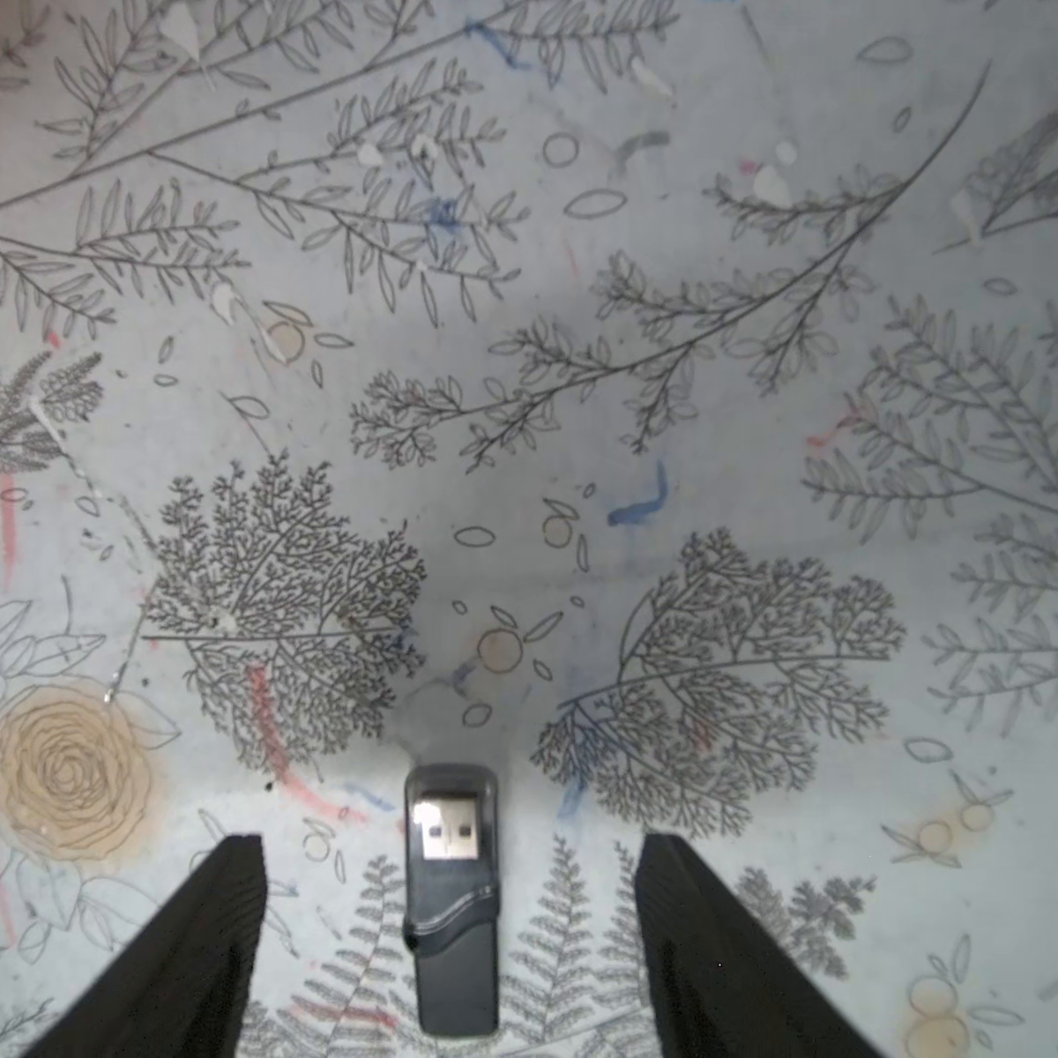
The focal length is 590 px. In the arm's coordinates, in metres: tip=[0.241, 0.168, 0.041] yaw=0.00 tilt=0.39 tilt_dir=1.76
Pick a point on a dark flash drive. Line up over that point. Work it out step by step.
Dark flash drive: pixel (450, 791)
Where the gripper would land: (463, 786)
Gap right in the image ~ -0.002 m
Gap up in the image ~ -0.001 m
Image right, in the arm's axes = (cos(yaw), sin(yaw)) = (cos(0.00), sin(0.00)) = (1.000, 0.000)
Image up, in the arm's axes = (-sin(yaw), cos(yaw)) = (0.000, 1.000)
Move = gap right * image right + gap up * image up = -0.002 * (1.000, 0.000) + (-0.001) * (0.000, 1.000) = (-0.002, -0.001) m
Target = tip + move = (0.241, 0.168) + (-0.002, -0.001) = (0.239, 0.167) m
Length of the move = sqrt((-0.002)**2 + (-0.001)**2) = 0.002 m
Lined up before moving (within 0.02 m)? 0.002 < 0.02, so yes
